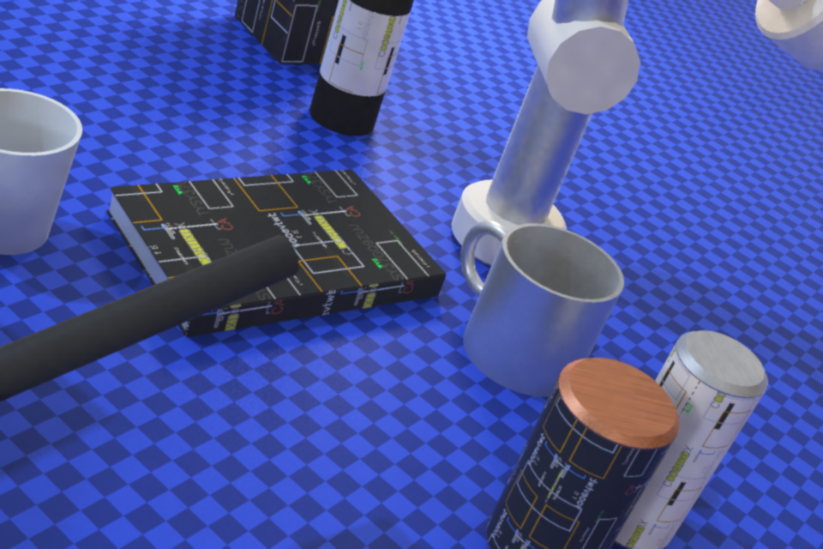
Check if the book seen at <298, 208> is closer to camera than the can seen at <709, 425>.
no
Distance, the mug seen at <530, 315> to the can seen at <709, 425>? (Unit: meters) Roughly is fine.
0.16 metres
Is point <9, 175> at a shallower depth than point <711, 228>?
yes
Which is more close to camera, the mug seen at <530, 315> or point <594, 448>?
point <594, 448>
How far does the camera sit from point <11, 420>? (Unit: meters) Roughly is fine.
0.59 metres
